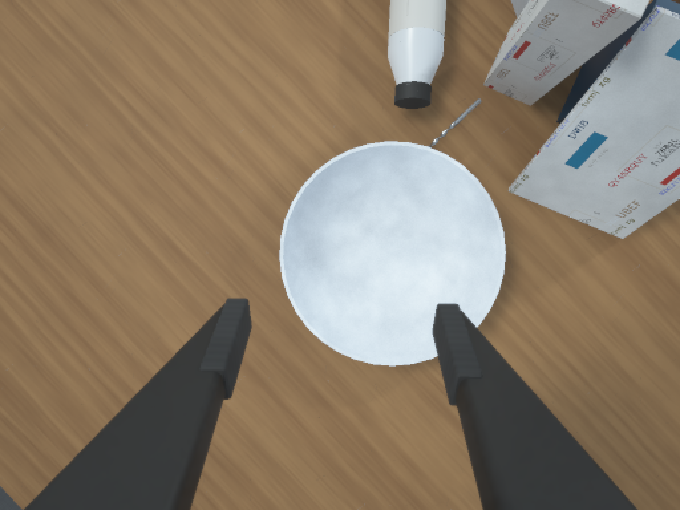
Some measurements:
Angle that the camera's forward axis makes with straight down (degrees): 5
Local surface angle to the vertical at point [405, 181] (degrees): 53
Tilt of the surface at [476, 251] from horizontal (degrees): 45
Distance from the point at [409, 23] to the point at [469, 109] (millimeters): 89
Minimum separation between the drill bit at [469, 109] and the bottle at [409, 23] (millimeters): 27
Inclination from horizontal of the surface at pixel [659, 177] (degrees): 53
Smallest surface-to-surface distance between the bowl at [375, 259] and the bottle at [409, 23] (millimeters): 36
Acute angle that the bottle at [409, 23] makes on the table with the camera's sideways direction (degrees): 87
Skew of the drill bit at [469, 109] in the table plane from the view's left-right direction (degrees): 43
